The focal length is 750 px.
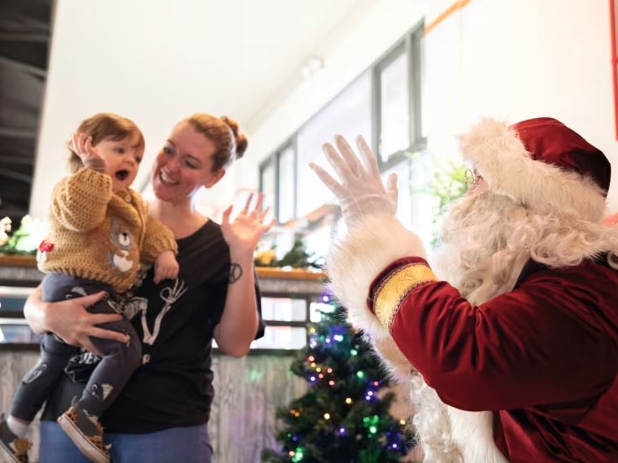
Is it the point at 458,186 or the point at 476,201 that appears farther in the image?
the point at 458,186

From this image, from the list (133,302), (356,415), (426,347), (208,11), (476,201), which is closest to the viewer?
(426,347)

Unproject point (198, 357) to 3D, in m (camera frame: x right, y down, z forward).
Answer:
(-0.28, 0.32, 1.92)

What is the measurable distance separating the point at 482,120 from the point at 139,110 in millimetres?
7695

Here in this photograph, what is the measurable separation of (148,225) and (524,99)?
254cm

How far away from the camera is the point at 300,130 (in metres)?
8.17

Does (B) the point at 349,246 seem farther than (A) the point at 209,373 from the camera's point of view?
No

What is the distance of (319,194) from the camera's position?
7817 mm

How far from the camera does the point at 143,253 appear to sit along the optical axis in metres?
1.98

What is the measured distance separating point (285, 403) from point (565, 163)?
7.71ft

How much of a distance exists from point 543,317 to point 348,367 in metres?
2.25

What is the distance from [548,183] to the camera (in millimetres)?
1317

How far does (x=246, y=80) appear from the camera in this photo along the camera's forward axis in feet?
26.0

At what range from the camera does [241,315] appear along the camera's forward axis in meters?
1.96

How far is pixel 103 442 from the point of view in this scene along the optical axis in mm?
1780

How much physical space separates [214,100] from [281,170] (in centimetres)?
125

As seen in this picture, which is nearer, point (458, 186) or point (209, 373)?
point (209, 373)

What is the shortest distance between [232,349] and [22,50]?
20.2 feet

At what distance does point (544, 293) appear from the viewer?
118 cm

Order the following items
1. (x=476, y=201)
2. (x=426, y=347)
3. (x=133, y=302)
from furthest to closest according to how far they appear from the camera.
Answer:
(x=133, y=302) → (x=476, y=201) → (x=426, y=347)

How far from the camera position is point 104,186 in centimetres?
189

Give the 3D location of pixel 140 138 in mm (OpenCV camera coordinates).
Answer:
(-497, -274, 2210)

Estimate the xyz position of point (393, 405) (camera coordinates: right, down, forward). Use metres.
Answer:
(0.39, 0.81, 3.50)
